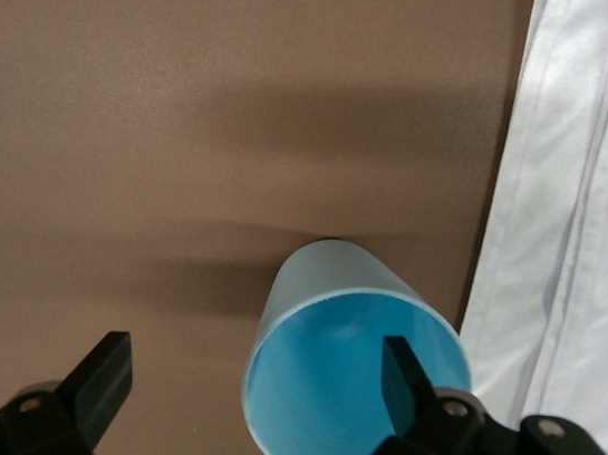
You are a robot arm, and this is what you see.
If I wanted my jaws lined up with the white cloth at (x=550, y=329), how far would I slide sideways? A rough figure will do.
=> Right 6 in.
The cup at (x=311, y=396) - up or down from the gripper axis in the wrist image?
=> Down.
Relative to my gripper, is the cup at (x=311, y=396) on the left or the right?
=> Right.
Can you tell how far the white cloth at (x=550, y=329) is from the camera? A rough figure will do.
=> Around 9 in.
